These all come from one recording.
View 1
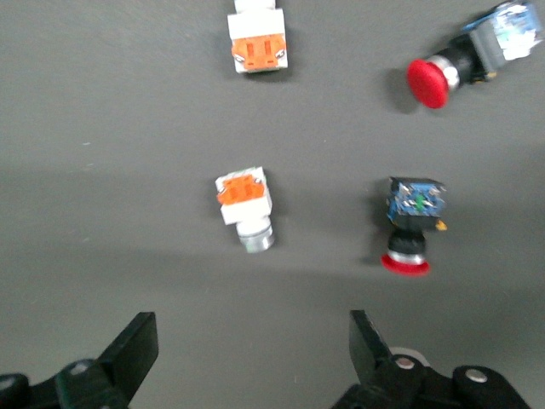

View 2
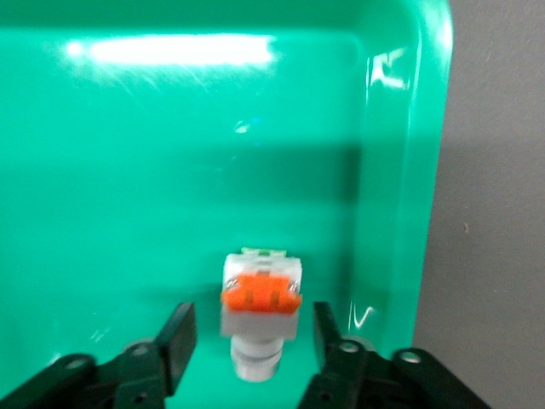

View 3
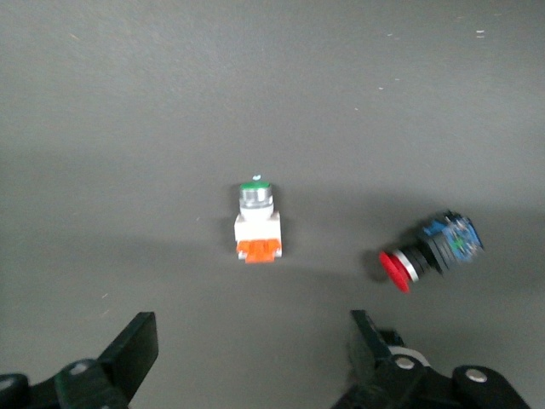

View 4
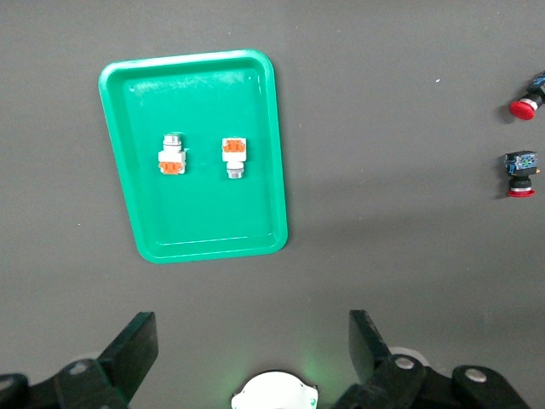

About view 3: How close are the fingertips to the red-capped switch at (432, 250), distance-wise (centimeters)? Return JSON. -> {"result_cm": 17.7}
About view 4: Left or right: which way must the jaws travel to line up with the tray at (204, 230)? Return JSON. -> {"result": "left"}
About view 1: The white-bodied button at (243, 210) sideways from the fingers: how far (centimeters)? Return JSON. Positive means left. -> {"left_cm": 1.4}
